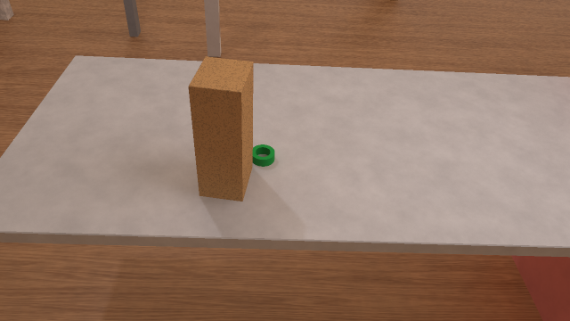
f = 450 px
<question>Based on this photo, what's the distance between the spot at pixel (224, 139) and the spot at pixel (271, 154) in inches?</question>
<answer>8 in</answer>
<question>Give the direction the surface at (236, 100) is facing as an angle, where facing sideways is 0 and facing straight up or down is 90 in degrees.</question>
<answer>0 degrees</answer>
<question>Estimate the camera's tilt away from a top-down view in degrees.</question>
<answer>50 degrees</answer>
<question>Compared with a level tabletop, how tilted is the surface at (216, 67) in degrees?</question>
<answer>0 degrees</answer>
